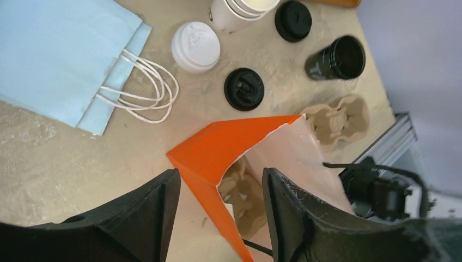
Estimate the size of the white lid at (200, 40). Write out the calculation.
Real size: about 7.6 cm
Opposite edges: (200, 22), (200, 64)
Size in the image = 64 - 22 = 42 px
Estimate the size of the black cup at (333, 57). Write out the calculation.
Real size: about 11.8 cm
Opposite edges: (307, 58), (365, 57)
Size in the image = sqrt((365 - 307)^2 + (58 - 57)^2) = 58 px
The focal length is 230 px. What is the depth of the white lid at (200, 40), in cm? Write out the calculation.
Depth = focal length * real size / size in the image = 230 * 7.6 / 42 = 41.6 cm
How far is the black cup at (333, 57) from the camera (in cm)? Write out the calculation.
Depth = focal length * real size / size in the image = 230 * 11.8 / 58 = 46.8 cm
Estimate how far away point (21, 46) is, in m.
0.333
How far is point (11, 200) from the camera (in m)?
0.345
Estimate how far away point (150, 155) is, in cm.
42.1
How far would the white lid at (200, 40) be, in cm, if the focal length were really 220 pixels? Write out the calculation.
Depth = focal length * real size / size in the image = 220 * 7.6 / 42 = 39.8 cm
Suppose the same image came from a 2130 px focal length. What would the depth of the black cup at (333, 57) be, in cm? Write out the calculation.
Depth = focal length * real size / size in the image = 2130 * 11.8 / 58 = 433.3 cm
